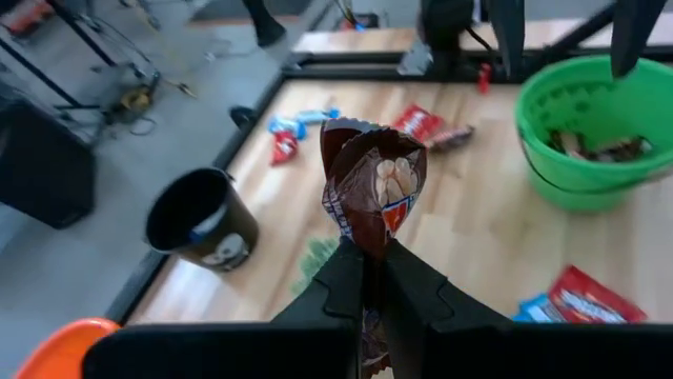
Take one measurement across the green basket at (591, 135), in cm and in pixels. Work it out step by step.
True span ≈ 18.1 cm
Opposite edges: (594, 56), (594, 211)
Span in pixels = 211 - 56 = 155 px
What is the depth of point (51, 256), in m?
2.051
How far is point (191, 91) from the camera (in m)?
2.637
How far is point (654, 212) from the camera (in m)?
0.404
